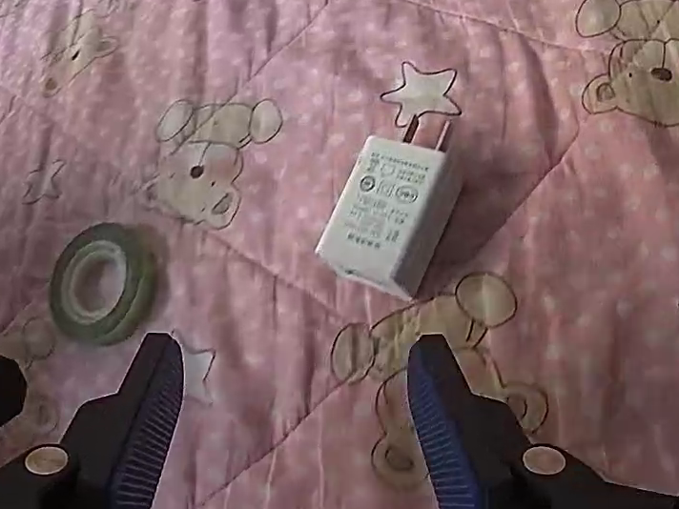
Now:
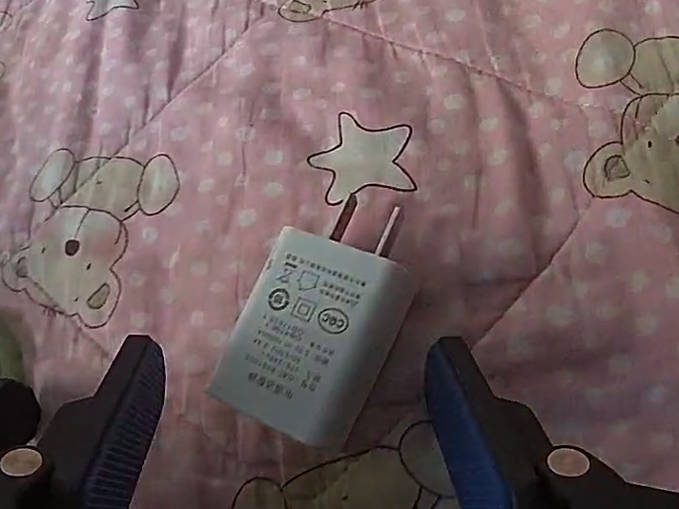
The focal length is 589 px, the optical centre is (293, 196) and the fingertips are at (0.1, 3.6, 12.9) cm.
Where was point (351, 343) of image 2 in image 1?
[420, 209]
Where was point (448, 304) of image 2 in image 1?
[487, 190]
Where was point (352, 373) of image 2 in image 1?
[421, 231]
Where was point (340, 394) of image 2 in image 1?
[414, 246]
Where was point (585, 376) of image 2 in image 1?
[587, 237]
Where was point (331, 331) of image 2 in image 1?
[406, 201]
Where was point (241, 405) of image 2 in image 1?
[341, 261]
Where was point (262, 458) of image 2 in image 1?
[355, 309]
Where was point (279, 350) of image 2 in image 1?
[369, 216]
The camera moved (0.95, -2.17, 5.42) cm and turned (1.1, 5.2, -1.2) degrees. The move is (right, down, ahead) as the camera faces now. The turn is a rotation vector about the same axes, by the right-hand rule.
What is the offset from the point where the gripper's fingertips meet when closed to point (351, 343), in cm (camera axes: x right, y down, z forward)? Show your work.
Same point in image 1: (420, 209)
Lens distortion: small
Corrected for the turn = (420, 209) rotated by (-1.1, -5.2, 1.2) degrees = (365, 222)
Parallax in y = 222 - 343 = -121 px
Pixels from centre = 222 - 196 = 26 px
Depth = (focal length * move down - pixels from centre * move ahead) / parallax = (589 * (-2.17) - 26 * 5.42) / (-121) = (-1278.13 - 140.92) / (-121) = -1419.05 / (-121) = 11.7 cm
Right of the camera = (x - centre x) * depth / focal length = (351 - 293) * 11.7 / 589 = 1.2 cm
Down from the camera = (y - centre y) * depth / focal length = (343 - 196) * 11.7 / 589 = 2.9 cm
From the fingertips = (right, down, depth) - fingertips = (1.2, 2.9, 11.7) - (0.1, 3.6, 12.9) = (1.1, -0.7, -1.2) cm
Between the fingers? yes
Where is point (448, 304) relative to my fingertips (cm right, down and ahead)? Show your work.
Same point in image 1: (487, 190)
Lens distortion: small
Corrected for the turn = (487, 190) rotated by (-1.1, -5.2, 1.2) degrees = (429, 205)
Parallax in y = 205 - 304 = -99 px
Pixels from centre = 205 - 196 = 9 px
Depth = (focal length * move down - pixels from centre * move ahead) / parallax = (589 * (-2.17) - 9 * 5.42) / (-99) = (-1278.13 - 48.78) / (-99) = -1326.91 / (-99) = 13.4 cm
Right of the camera ~ 3.7 cm
Down from the camera ~ 2.6 cm
From the fingertips = (right, down, depth) - fingertips = (3.7, 2.6, 13.4) - (0.1, 3.6, 12.9) = (3.6, -1.0, 0.5) cm
Between the fingers? maybe
